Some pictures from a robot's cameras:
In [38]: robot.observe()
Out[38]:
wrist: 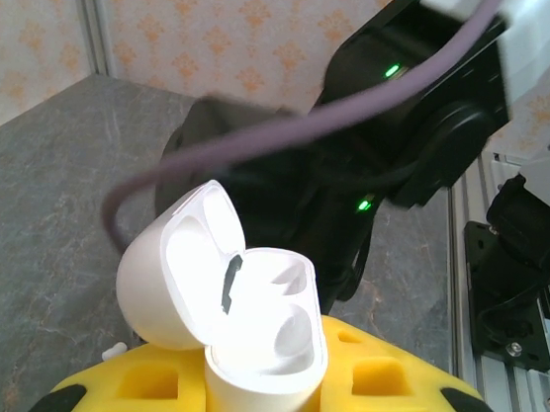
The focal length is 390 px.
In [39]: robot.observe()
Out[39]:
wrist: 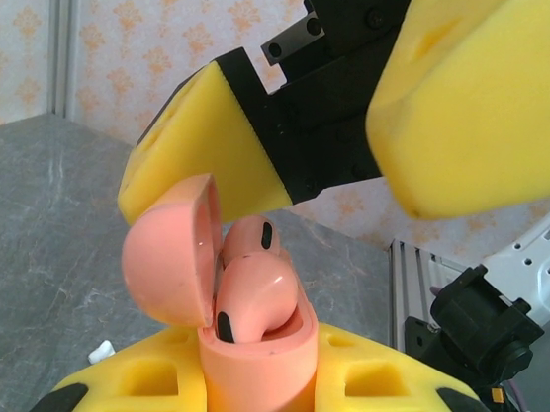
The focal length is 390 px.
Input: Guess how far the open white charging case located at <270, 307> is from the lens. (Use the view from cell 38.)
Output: 7.5 cm.
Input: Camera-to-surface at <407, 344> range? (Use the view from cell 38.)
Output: 39.7 cm.
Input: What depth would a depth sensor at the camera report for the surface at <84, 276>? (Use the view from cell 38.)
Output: 41.3 cm.
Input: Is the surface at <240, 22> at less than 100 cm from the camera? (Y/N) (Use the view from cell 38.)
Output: Y.
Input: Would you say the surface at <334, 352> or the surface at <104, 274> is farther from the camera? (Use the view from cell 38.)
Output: The surface at <104, 274>.
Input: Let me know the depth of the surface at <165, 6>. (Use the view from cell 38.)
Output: 70.4 cm.
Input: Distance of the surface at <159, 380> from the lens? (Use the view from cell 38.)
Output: 6.8 cm.
